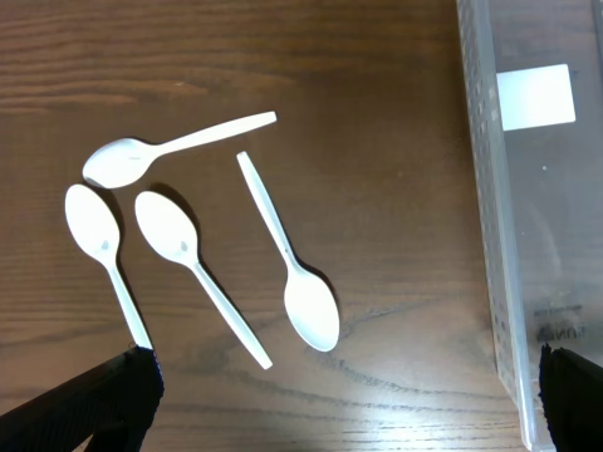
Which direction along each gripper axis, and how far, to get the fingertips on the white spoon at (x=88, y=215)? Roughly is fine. Left by 206 millimeters, then down by 63 millimeters, then forward by 226 millimeters.
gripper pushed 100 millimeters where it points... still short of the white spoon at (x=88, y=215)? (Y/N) Y.
